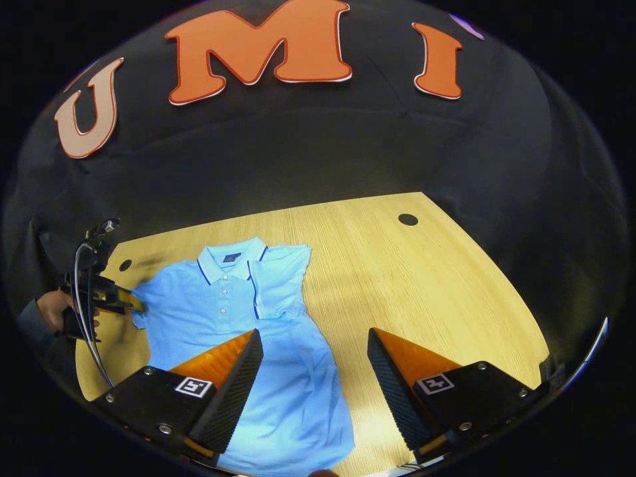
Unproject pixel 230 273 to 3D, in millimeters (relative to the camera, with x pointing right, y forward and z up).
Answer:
(-171, 383, -78)

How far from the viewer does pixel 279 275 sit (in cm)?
37.1

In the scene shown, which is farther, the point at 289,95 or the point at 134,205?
the point at 134,205

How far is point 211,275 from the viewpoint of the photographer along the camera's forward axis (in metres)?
0.385

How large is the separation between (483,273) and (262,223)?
0.540 m

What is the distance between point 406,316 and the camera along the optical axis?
0.293 meters

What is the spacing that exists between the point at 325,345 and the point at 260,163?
0.427 metres

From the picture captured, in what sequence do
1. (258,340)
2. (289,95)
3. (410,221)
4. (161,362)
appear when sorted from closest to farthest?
(258,340) < (161,362) < (289,95) < (410,221)

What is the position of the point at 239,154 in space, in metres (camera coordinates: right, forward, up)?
(-0.168, 0.406, 0.208)

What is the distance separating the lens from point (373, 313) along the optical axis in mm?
306

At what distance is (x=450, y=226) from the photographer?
465mm

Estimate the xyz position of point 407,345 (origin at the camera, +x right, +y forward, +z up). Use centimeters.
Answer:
(5.6, 10.7, -7.4)

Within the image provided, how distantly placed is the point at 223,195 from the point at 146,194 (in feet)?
0.744

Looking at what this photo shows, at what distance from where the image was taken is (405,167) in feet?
1.699

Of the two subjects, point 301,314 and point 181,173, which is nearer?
point 301,314

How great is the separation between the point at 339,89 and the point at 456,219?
569mm

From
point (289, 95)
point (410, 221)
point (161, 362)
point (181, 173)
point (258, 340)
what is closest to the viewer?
point (258, 340)

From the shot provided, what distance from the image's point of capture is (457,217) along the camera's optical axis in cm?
59.5

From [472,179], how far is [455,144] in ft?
0.428

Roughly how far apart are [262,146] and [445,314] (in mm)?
502

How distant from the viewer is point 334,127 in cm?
39.2

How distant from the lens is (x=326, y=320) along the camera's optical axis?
0.304 m
